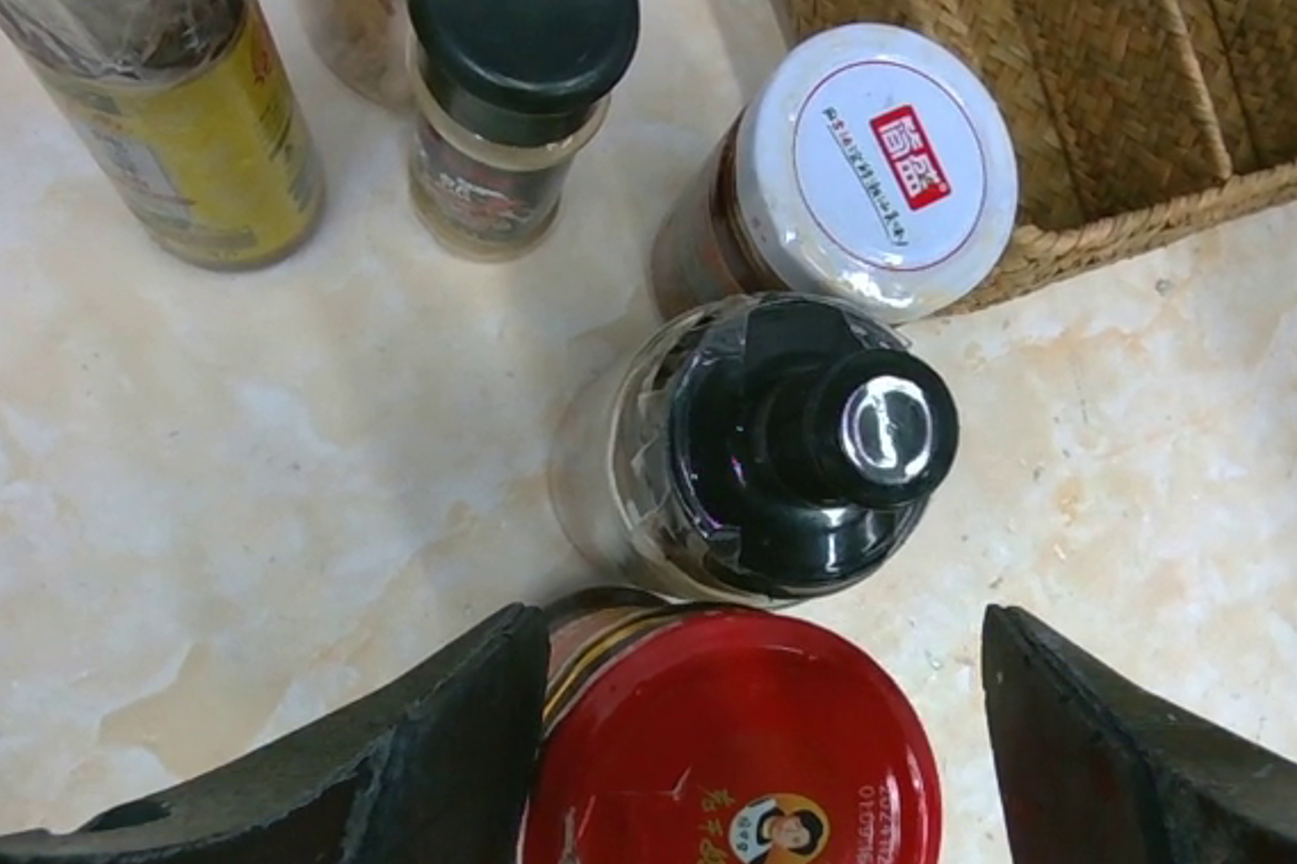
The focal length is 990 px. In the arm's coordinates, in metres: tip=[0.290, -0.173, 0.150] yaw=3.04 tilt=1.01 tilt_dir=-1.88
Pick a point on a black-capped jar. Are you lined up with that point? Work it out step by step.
Black-capped jar: pixel (520, 14)
Spot straight below the gripper: (761, 627)
Error right in the picture: about -0.038 m
Error up in the picture: about 0.106 m
Picture right, in the arm's axes = (cos(yaw), sin(yaw)) = (cos(3.04), sin(3.04)) = (-0.995, 0.101)
Picture up, in the arm's axes = (-sin(yaw), cos(yaw)) = (-0.101, -0.995)
Move = error right * picture right + error up * picture up = -0.038 * (-0.995, 0.101) + 0.106 * (-0.101, -0.995) = (0.027, -0.109) m
Goal = tip + move = (0.290, -0.173) + (0.027, -0.109) = (0.317, -0.282) m
Length of the move = sqrt(0.027^2 + (-0.109)^2) = 0.112 m
Lined up (within 0.02 m)? 0.112 >= 0.02, so no
